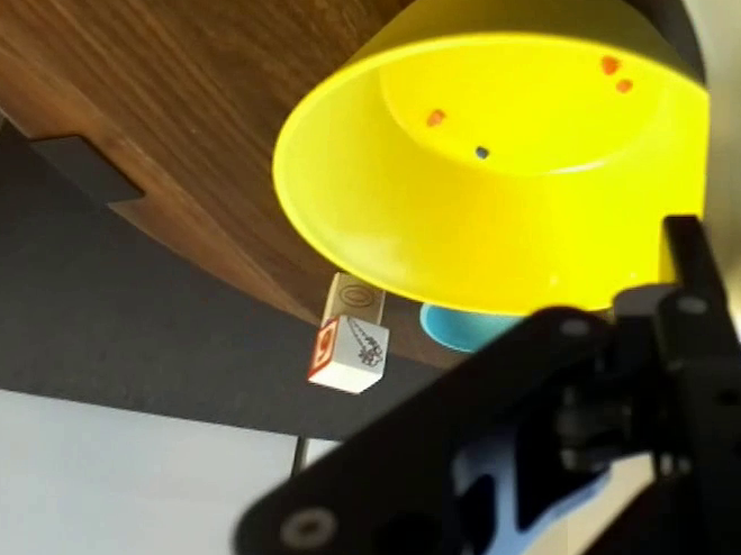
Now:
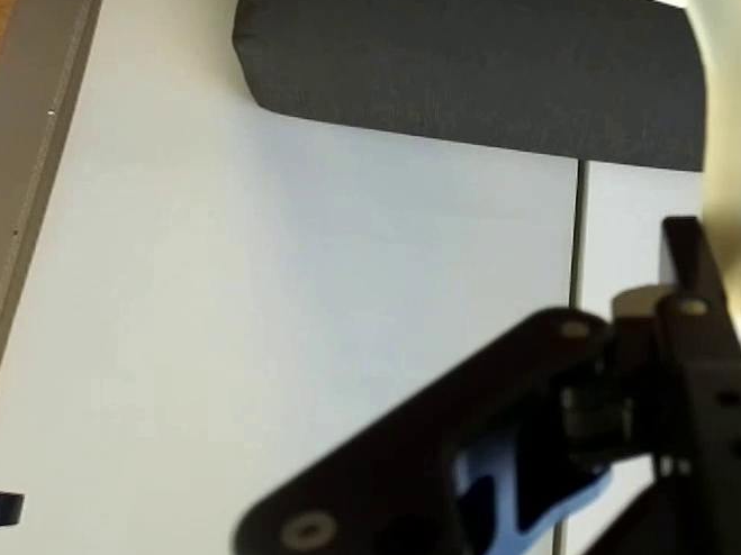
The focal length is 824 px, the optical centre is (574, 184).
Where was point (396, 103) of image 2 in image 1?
[100, 375]
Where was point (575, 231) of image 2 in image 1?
hidden
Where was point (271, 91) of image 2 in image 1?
out of view
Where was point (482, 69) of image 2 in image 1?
[203, 346]
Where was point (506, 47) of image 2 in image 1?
[232, 326]
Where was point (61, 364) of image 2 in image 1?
out of view
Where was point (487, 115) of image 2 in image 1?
[202, 391]
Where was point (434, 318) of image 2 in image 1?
out of view
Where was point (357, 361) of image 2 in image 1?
out of view
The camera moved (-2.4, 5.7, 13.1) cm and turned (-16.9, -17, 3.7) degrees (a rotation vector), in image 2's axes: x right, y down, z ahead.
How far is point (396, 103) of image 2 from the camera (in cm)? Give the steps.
Same point in image 1: (100, 375)
Lens distortion: small
Without the rotation = (100, 375) rotated by (16.9, 17, -3.7) degrees = (398, 139)
Parallax in y = 139 - 103 = 36 px
Pixels from centre = 139 - 184 = -45 px
Depth = (focal length × move down - pixels from centre × move ahead) / parallax = (824 × 5.7 - (-45) × 13.1) / 36 = (4696.8 - (-589.5)) / 36 = 5286.3 / 36 = 146.8 cm
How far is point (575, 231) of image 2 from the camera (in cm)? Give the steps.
Same point in image 1: hidden, so can't triangulate
Depth ≈ 162.1 cm
